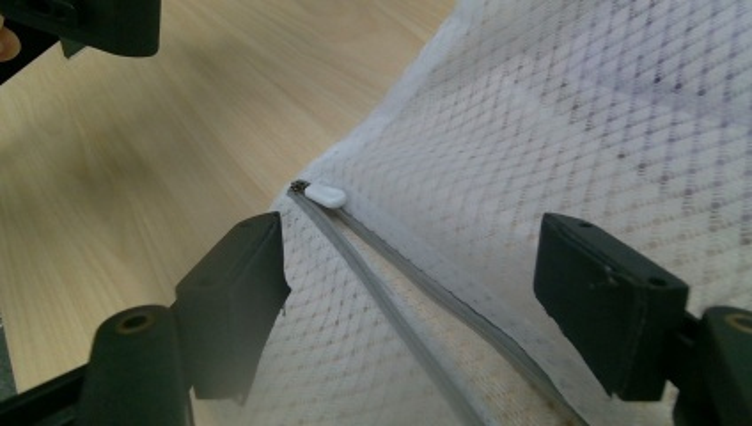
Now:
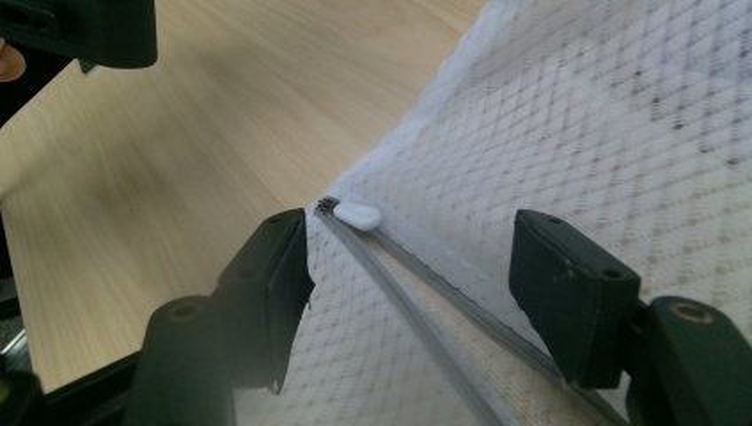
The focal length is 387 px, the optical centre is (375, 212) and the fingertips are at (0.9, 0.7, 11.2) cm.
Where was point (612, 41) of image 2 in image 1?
[545, 58]
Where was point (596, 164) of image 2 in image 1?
[527, 160]
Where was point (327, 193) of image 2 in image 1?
[299, 176]
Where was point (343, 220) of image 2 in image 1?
[312, 200]
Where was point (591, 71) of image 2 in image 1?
[527, 82]
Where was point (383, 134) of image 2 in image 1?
[353, 127]
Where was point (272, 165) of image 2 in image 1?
[250, 152]
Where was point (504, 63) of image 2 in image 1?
[458, 70]
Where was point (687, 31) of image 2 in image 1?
[600, 53]
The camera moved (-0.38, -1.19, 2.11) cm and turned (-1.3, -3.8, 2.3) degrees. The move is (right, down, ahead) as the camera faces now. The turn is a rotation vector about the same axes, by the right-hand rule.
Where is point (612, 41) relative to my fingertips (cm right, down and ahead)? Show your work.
Match in image 1: (545, 58)
Lens distortion: small
With the camera's turn undone = (545, 58) rotated by (1.3, 3.8, -2.3) degrees = (572, 35)
Parallax in x = 572 - 612 = -40 px
Pixels from centre = 572 - 375 = 197 px
Depth = (focal length * move right - pixels from centre * move ahead) / parallax = (387 * (-0.38) - 197 * 2.11) / (-40) = (-147.06 - 415.67) / (-40) = -562.73 / (-40) = 14.1 cm
Right of the camera ≈ 8.8 cm
Down from the camera ≈ -6.3 cm
From the fingertips = (right, down, depth) - fingertips = (8.8, -6.3, 14.1) - (0.9, 0.7, 11.2) = (7.9, -7.0, 2.9) cm
Between the fingers? no
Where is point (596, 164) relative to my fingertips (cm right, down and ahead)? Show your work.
Match in image 1: (527, 160)
Lens distortion: small
With the camera's turn undone = (527, 160) rotated by (1.3, 3.8, -2.3) degrees = (556, 143)
Parallax in x = 556 - 596 = -40 px
Pixels from centre = 556 - 375 = 181 px
Depth = (focal length * move right - pixels from centre * move ahead) / parallax = (387 * (-0.38) - 181 * 2.11) / (-40) = (-147.06 - 381.91) / (-40) = -528.97 / (-40) = 13.2 cm
Right of the camera = (x - centre x) * depth / focal length = (596 - 375) * 13.2 / 387 = 7.5 cm
Down from the camera = (y - centre y) * depth / focal length = (164 - 212) * 13.2 / 387 = -1.6 cm
From the fingertips = (right, down, depth) - fingertips = (7.5, -1.6, 13.2) - (0.9, 0.7, 11.2) = (6.6, -2.3, 2.0) cm
Between the fingers? no
